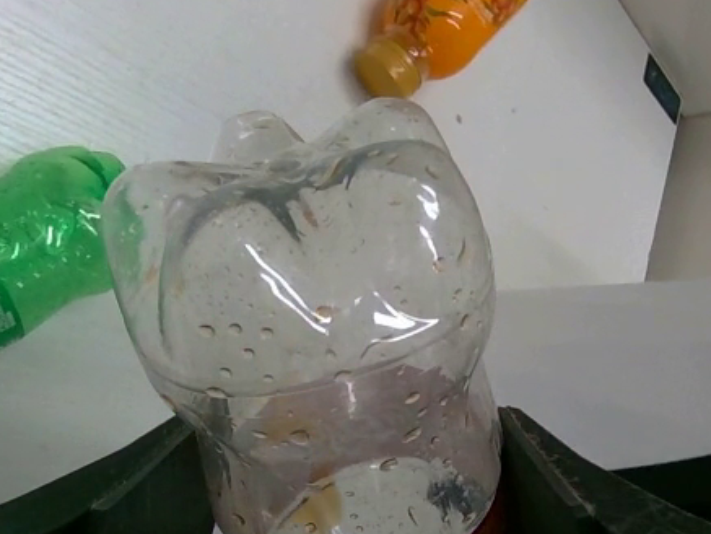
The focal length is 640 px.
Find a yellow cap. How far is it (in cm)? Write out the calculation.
Location: (388, 72)
Edge pixels: (367, 46), (407, 95)
Span in pixels = sqrt((407 - 367)**2 + (95 - 46)**2) = 63 px
Physical span ~ 3.8 cm
Depth = focal length * physical span / span in pixels = 640 * 3.8 / 63 = 38.6 cm
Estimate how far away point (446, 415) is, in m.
0.110
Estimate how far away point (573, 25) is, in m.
0.575
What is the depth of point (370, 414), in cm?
10.4
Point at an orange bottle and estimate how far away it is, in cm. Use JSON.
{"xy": [438, 21], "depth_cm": 39.1}
